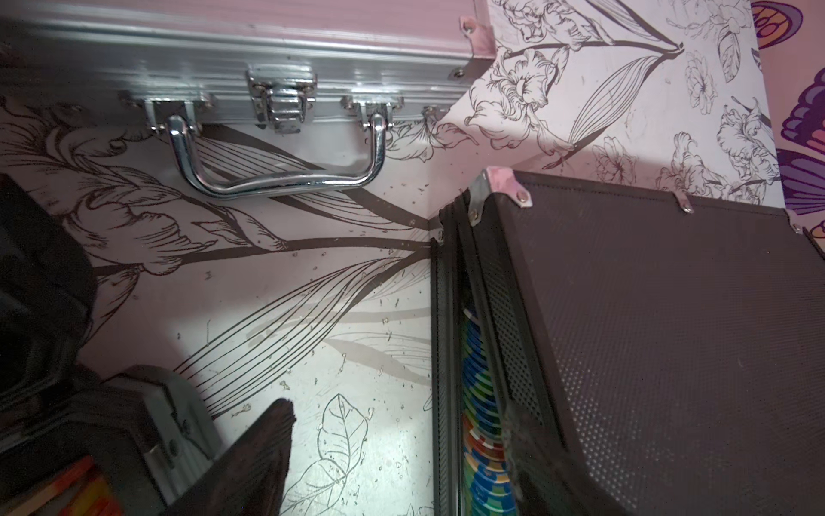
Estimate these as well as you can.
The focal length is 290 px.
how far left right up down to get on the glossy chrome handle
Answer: left by 6.3 centimeters and up by 4.8 centimeters
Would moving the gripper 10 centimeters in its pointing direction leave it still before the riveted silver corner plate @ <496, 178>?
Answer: no
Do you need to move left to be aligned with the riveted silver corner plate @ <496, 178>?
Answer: no
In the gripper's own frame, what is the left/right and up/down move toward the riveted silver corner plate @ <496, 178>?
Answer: right by 4.7 centimeters and up by 5.5 centimeters
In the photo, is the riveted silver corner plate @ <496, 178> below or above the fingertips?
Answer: above
